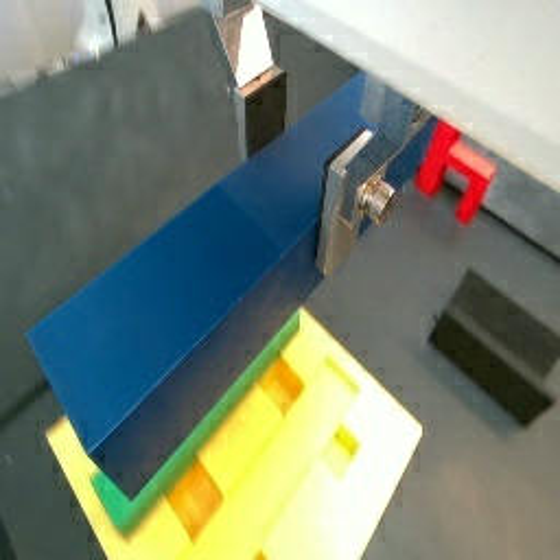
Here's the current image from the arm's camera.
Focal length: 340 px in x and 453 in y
The image puts the point at [394, 388] at a depth of 0.383 m.
Looking through the camera, the point at [252, 219] is about 0.134 m away.
In this photo, of the point at [342, 296] and the point at [241, 82], the more distant one is the point at [342, 296].
The estimated depth of the point at [313, 160] from the camera is 0.154 m.
The point at [110, 261] appears at a camera distance of 0.393 m.
The camera sees the point at [477, 508] at a depth of 0.325 m.
